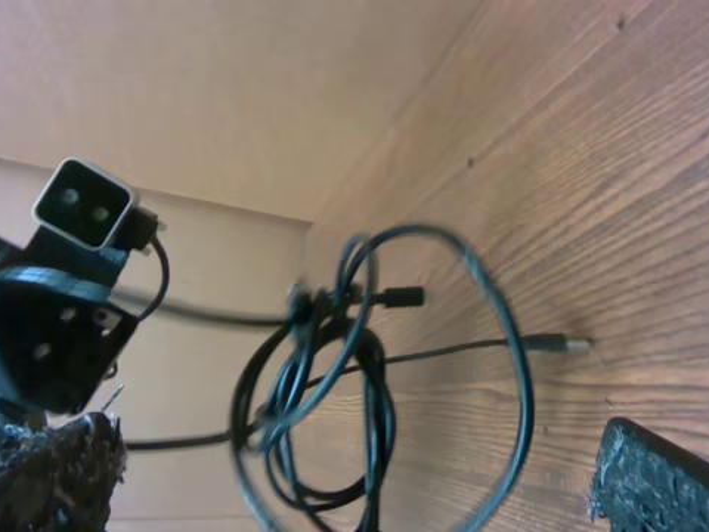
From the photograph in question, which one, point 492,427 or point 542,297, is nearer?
point 542,297

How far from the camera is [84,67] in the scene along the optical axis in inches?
24.78

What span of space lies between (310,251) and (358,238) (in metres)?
0.322

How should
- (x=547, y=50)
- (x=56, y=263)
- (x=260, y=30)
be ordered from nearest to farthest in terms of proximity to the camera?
1. (x=56, y=263)
2. (x=547, y=50)
3. (x=260, y=30)

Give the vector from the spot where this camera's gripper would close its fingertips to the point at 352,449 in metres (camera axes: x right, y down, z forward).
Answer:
(-0.005, 0.220, 0.568)

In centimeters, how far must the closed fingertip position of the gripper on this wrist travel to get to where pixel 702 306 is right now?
22.2

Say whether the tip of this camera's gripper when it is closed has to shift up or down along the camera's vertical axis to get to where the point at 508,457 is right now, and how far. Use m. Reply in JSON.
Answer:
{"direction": "down", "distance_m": 0.109}

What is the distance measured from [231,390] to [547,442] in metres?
0.786

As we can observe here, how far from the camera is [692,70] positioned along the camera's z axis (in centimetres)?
25.5

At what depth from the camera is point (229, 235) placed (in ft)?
3.586

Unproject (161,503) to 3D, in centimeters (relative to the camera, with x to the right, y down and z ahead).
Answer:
(-35.6, 43.9, 89.2)

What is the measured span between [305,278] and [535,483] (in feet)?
2.573

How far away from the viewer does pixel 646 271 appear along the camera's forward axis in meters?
0.268

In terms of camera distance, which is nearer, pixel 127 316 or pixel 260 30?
pixel 127 316

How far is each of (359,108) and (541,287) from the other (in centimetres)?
41.8

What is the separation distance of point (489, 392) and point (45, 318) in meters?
0.314

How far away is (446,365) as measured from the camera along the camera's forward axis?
1.502ft

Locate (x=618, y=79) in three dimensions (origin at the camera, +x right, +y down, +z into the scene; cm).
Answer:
(17.1, -12.1, 30.4)

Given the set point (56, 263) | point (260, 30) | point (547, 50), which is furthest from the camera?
point (260, 30)

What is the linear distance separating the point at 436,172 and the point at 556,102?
185 mm

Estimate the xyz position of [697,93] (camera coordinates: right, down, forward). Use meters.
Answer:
(0.185, -0.093, 0.251)

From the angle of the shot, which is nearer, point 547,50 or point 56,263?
point 56,263

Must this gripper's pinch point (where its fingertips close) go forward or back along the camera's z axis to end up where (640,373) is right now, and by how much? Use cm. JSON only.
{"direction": "forward", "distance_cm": 16.8}

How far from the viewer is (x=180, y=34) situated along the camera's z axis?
1.836 feet

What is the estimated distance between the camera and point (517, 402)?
355 millimetres

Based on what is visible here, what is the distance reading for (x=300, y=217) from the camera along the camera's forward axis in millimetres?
1066

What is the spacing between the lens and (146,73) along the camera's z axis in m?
0.632
